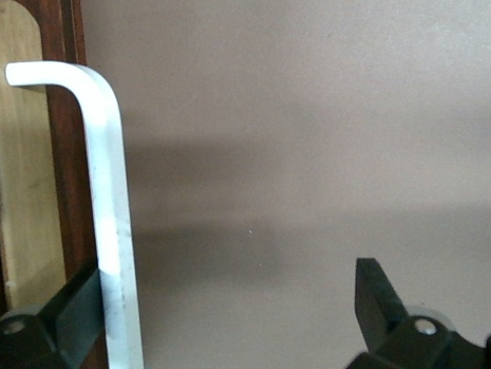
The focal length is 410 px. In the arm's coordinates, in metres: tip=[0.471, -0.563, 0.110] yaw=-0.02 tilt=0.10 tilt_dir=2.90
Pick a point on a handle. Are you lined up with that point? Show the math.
Handle: at (94, 94)
Where the gripper would land: (262, 205)
Offset right in the picture ≈ -0.039 m
Offset up in the picture ≈ 0.075 m
Picture right, in the arm's axes = (cos(yaw), sin(yaw)) = (cos(-0.02), sin(-0.02)) = (1.000, -0.020)
Picture up, in the arm's axes = (-sin(yaw), cos(yaw)) = (0.020, 1.000)
Move = offset right × picture right + offset up × picture up = -0.039 × (1.000, -0.020) + 0.075 × (0.020, 1.000) = (-0.037, 0.076) m
New position = tip + move = (0.471, -0.563) + (-0.037, 0.076) = (0.434, -0.487) m
Length of the move = √((-0.037)² + 0.076²) = 0.085 m
Lined up (within 0.02 m)? 0.085 ≥ 0.02, so no
